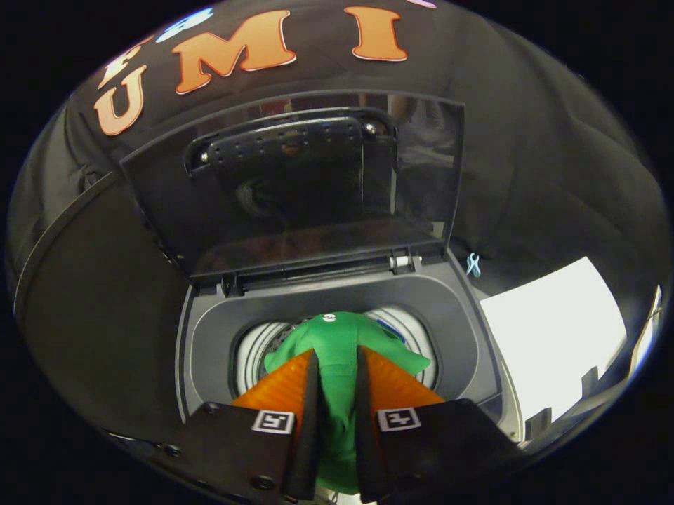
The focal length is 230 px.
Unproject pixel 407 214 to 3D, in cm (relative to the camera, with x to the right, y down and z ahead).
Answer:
(10.0, -6.2, 30.5)

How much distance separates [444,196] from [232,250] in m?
0.32

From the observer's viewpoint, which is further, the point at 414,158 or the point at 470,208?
the point at 470,208

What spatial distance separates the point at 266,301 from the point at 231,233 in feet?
0.39

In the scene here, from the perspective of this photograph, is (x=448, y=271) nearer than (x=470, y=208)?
Yes

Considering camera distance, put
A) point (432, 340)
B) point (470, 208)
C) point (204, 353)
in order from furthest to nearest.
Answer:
point (470, 208)
point (432, 340)
point (204, 353)

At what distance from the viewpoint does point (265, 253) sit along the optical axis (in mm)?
314

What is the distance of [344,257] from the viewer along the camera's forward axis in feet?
1.09

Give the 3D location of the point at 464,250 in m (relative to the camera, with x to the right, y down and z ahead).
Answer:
(0.667, -0.018, 1.052)

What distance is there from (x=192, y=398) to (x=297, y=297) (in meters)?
0.23

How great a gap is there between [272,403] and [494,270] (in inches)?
51.73

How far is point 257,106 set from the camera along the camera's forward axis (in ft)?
0.63

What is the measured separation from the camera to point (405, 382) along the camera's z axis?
0.298 feet

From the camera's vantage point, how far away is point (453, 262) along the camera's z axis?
12.23 inches

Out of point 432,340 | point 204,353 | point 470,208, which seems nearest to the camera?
point 204,353

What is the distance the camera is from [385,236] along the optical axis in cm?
32.3

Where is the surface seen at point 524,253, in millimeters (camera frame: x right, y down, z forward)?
(939, -1, 840)

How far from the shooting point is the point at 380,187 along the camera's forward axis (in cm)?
27.8

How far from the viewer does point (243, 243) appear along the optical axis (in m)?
0.30

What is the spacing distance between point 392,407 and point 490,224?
1.12 meters

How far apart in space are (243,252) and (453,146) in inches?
13.53

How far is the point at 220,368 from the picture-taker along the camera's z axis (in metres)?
0.23
